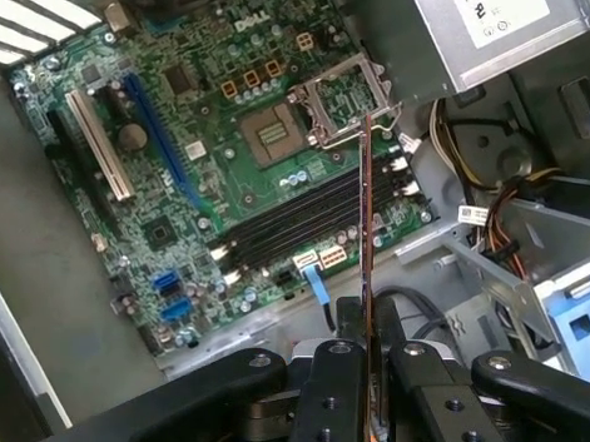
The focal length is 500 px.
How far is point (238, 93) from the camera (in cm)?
37.4
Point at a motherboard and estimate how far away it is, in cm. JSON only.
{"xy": [198, 135], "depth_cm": 37.4}
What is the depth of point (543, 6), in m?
0.25
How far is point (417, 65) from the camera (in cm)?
28.4
